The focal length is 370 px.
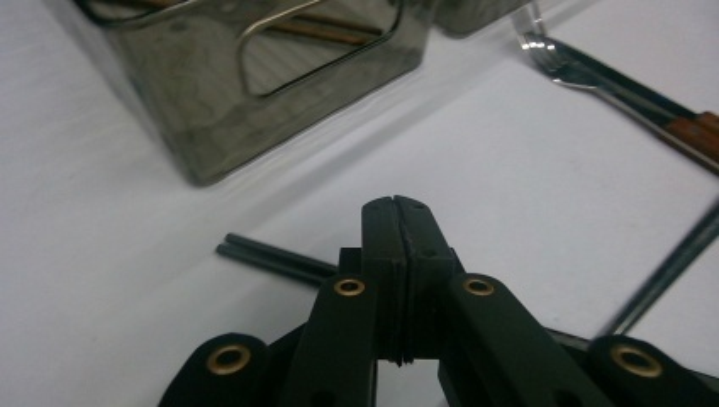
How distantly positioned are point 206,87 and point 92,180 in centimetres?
7.9

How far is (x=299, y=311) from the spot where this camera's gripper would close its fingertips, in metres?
0.050

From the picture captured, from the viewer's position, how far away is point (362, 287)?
0.069m

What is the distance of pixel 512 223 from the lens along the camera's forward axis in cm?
15.9

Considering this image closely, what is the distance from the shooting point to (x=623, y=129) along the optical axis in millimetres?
196

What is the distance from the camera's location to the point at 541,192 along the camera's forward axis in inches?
6.67

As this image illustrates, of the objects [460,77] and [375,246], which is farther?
[460,77]

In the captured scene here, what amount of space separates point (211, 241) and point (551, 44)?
0.231m

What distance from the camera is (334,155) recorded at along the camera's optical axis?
175 millimetres

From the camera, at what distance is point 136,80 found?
4.49 inches

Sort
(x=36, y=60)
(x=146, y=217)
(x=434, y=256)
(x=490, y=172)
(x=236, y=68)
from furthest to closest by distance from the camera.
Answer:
(x=36, y=60), (x=490, y=172), (x=146, y=217), (x=236, y=68), (x=434, y=256)

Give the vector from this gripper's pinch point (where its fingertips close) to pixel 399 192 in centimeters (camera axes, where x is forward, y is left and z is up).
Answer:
(5.2, -0.8, 1.1)

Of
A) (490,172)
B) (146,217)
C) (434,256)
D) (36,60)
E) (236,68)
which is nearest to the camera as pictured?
(434,256)

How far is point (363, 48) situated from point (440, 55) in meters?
0.074

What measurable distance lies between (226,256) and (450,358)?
10.0cm

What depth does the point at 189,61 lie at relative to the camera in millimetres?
115

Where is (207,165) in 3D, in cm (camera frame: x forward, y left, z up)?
(15.2, 6.2, 1.5)

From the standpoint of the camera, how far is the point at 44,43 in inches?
8.24

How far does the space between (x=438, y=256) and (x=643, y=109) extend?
0.197 metres

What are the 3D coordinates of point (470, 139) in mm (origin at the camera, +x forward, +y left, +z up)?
(186, -57, 32)

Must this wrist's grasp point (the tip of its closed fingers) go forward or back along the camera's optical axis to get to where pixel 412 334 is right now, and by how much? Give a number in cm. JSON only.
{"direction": "back", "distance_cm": 3.7}

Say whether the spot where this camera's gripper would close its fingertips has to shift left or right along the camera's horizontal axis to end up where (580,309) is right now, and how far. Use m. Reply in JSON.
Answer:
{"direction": "right", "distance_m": 0.074}

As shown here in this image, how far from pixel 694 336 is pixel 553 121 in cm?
11.3

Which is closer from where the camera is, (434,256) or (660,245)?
(434,256)

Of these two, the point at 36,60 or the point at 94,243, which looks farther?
the point at 36,60

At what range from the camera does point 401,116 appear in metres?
0.192

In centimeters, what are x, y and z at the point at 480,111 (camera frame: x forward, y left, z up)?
(19.8, -6.6, 4.9)
